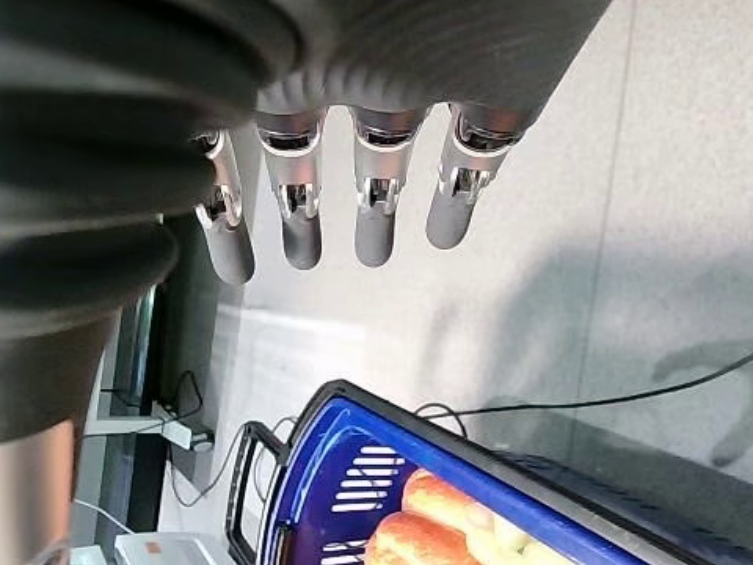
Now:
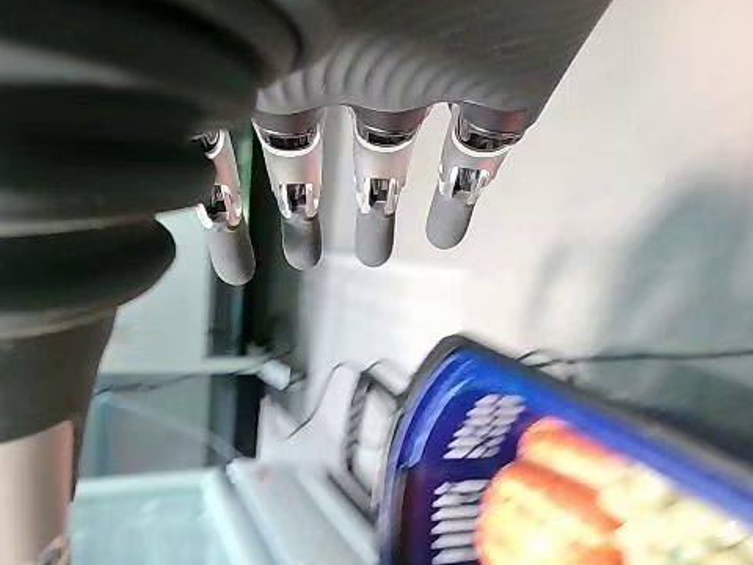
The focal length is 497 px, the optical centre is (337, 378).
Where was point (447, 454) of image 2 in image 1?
[332, 509]
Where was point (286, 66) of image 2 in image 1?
on the gripper
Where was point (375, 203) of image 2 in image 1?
on the gripper
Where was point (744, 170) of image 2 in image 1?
[594, 238]
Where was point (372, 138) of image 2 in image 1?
on the gripper
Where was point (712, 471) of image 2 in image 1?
[550, 509]
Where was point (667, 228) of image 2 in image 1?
[535, 289]
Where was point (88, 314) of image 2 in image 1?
on the gripper
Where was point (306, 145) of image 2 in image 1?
on the gripper
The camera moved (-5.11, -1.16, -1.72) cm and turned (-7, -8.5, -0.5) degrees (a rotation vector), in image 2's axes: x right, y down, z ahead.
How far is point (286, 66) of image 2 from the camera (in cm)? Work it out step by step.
Match in image 1: it moves with the camera, so can't triangulate
Estimated depth ~ 6.4 cm
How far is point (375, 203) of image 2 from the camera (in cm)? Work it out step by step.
Match in image 1: it moves with the camera, so can't triangulate
Estimated depth ~ 16.7 cm
